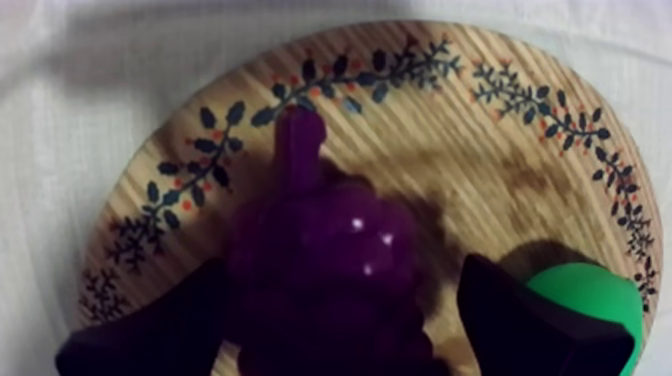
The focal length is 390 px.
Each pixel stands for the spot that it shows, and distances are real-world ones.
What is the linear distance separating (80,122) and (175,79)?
0.153 feet

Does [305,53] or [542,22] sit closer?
[305,53]

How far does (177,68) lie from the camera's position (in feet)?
0.451

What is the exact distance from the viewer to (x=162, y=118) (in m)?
0.140

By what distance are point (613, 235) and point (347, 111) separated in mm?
155

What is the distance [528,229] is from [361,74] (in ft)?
0.341

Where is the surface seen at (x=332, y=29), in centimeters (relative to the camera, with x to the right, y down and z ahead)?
(-0.1, -5.9, 13.2)

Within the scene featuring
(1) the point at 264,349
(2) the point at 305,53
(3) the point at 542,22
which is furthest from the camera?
(3) the point at 542,22

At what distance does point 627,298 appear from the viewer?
124mm

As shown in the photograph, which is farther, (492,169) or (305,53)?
(492,169)

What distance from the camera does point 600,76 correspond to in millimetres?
161

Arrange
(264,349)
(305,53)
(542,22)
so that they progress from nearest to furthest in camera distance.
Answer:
(264,349) → (305,53) → (542,22)

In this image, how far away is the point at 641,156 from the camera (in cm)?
17.2

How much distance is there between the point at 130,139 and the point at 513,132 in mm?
157

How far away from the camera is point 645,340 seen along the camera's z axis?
0.183m

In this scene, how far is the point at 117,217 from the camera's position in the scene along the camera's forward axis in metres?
0.133

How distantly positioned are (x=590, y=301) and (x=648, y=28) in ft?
0.566

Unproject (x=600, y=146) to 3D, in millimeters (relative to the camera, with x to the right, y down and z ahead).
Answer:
(127, -21, 154)

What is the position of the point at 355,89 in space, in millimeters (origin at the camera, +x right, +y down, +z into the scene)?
(7, -37, 138)

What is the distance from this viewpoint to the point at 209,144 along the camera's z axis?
13.4 cm

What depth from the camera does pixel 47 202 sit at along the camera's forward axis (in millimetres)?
137

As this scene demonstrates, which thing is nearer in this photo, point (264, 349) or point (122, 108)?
point (264, 349)
